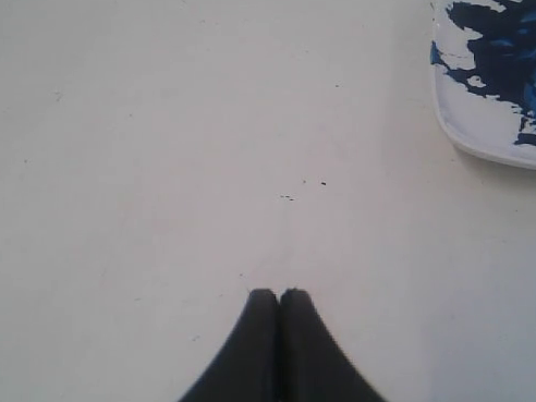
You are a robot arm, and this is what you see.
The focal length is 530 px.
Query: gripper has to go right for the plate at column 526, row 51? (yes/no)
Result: yes
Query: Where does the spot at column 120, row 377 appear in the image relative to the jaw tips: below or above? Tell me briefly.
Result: The spot at column 120, row 377 appears below the jaw tips in the image.
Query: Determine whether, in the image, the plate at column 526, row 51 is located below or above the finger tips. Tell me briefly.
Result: In the image, the plate at column 526, row 51 is above the finger tips.
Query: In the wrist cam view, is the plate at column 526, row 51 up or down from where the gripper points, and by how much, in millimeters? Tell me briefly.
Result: Jog 29 mm up.
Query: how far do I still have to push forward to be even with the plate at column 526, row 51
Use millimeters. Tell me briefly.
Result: 268 mm more.
